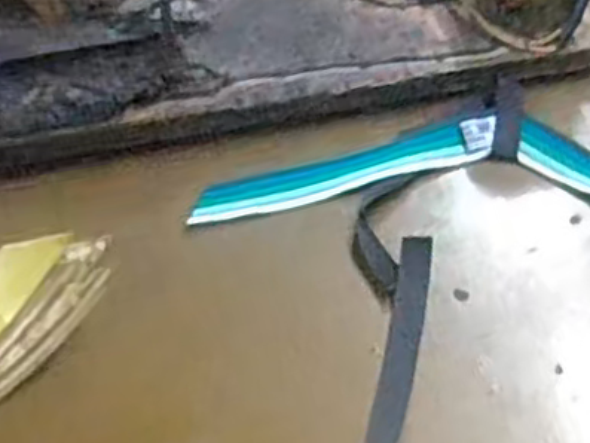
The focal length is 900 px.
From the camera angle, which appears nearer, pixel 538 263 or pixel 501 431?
pixel 501 431

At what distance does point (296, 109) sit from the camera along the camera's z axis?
560 millimetres

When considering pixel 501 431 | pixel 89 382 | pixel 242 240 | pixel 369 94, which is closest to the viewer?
pixel 501 431

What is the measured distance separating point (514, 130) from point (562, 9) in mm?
93

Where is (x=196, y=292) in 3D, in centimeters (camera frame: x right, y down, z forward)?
(-5.0, 3.7, 48.6)

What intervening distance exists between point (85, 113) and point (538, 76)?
11.02 inches

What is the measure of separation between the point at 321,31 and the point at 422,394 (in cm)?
27.1

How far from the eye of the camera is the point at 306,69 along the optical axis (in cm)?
56.7

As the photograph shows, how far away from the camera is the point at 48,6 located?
1.855ft

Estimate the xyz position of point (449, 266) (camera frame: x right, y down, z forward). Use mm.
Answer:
(83, 25, 481)

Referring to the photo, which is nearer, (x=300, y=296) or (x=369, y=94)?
(x=300, y=296)

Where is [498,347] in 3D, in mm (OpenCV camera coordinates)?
(102, 63, 445)

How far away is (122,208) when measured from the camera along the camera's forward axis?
20.96 inches

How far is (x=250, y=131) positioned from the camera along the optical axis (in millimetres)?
564

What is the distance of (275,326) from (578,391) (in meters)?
0.154

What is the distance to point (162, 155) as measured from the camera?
556 mm

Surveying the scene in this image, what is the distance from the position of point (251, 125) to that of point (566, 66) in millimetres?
207

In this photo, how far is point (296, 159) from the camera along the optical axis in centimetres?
55.1

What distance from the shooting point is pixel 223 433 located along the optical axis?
0.432 metres

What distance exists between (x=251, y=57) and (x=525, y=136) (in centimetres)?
18.0

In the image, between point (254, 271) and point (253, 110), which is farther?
point (253, 110)

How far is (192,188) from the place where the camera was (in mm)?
541

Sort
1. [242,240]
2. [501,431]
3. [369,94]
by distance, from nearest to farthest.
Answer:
[501,431] → [242,240] → [369,94]
